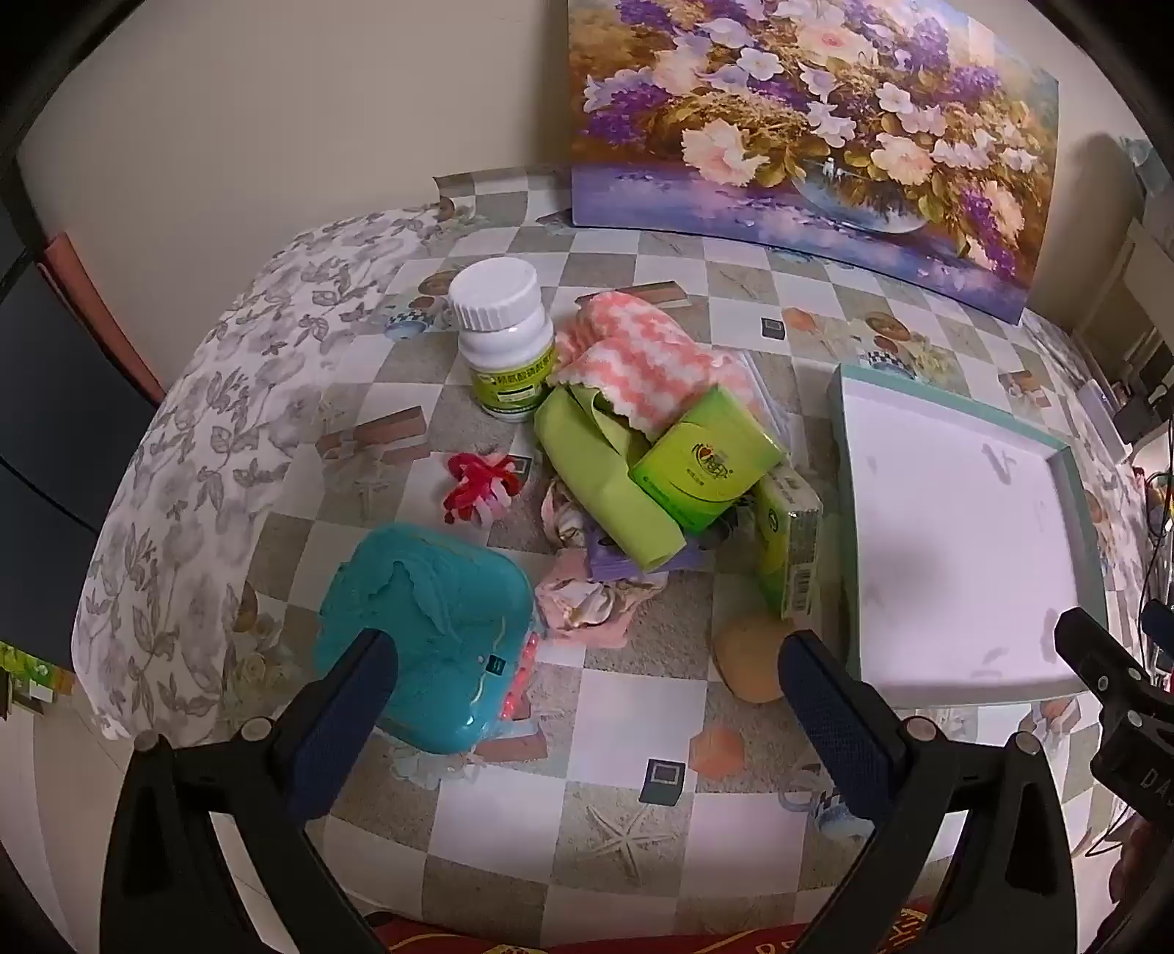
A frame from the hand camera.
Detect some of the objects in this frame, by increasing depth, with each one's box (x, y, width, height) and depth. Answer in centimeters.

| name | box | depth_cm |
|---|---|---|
| teal plastic container | [313, 522, 226, 232] | 15.7 |
| green tissue pack | [754, 463, 69, 155] | 18.1 |
| green tissue pack | [630, 385, 154, 147] | 20.3 |
| brown oval object | [712, 611, 83, 92] | 21.7 |
| pink checkered cloth | [550, 291, 223, 150] | 22.3 |
| purple package | [586, 520, 118, 62] | 22.3 |
| green cloth | [535, 386, 150, 185] | 23.5 |
| white pill bottle | [449, 256, 105, 164] | 23.5 |
| brown oval object | [233, 582, 25, 51] | 24.7 |
| brown oval object | [865, 312, 46, 30] | 34.1 |
| brown oval object | [782, 307, 36, 25] | 34.3 |
| brown oval object | [418, 269, 41, 27] | 39.4 |

